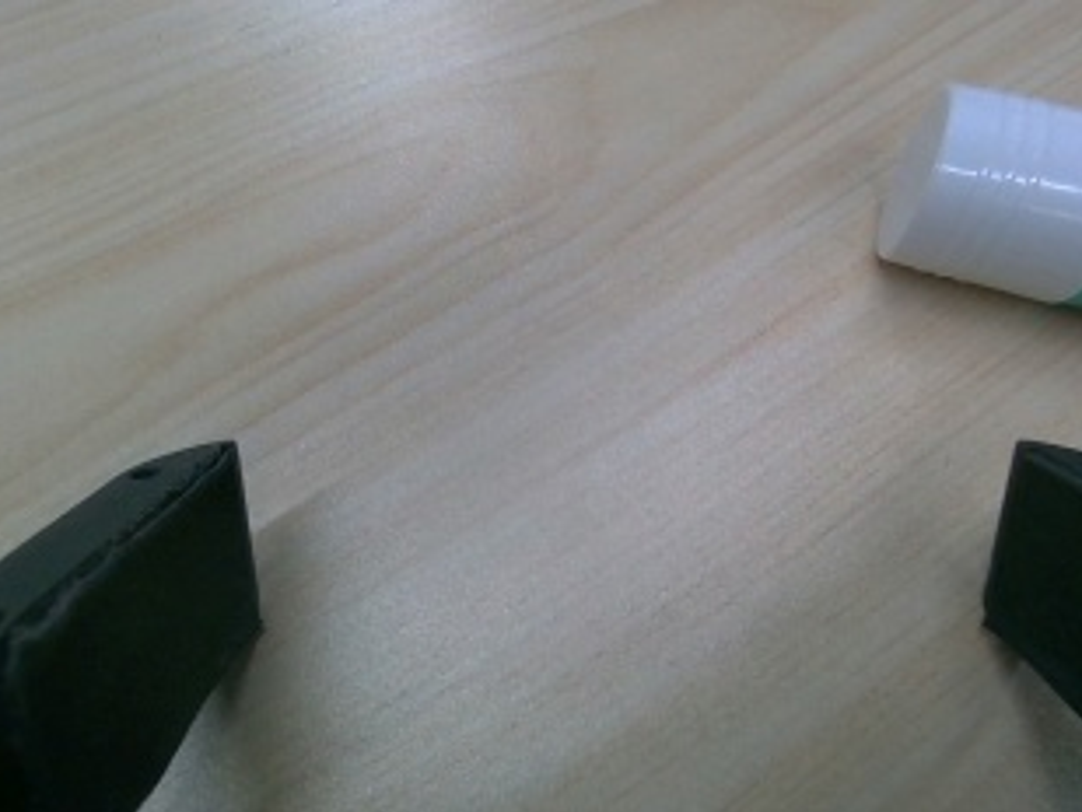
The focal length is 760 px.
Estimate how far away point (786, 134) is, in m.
0.136
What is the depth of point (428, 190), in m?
0.131
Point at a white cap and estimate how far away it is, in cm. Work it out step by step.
Location: (1024, 169)
Edge pixels: (992, 284), (1037, 104)
Size in pixels = sqrt((1037 - 992)**2 + (284 - 104)**2) = 186 px
Real size ~ 2.5 cm
Distance from the camera = focal length * real size / size in pixels = 760 * 2.5 / 186 = 10.2 cm
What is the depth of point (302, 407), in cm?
11.2
